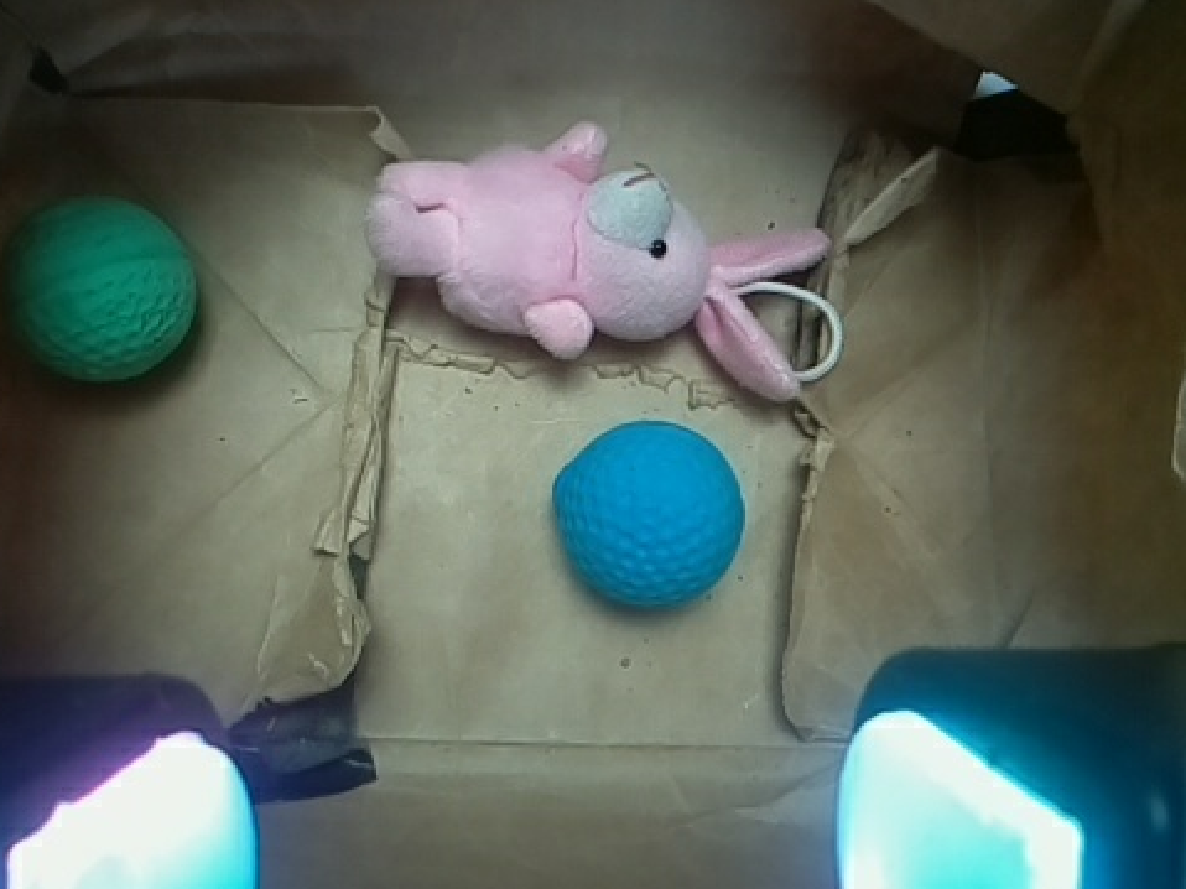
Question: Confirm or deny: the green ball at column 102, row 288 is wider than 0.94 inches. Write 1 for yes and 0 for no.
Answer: 1

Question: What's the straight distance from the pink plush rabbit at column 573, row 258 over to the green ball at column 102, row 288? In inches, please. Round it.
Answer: ~4 inches

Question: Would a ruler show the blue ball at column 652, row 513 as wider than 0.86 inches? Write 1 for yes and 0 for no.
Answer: 1

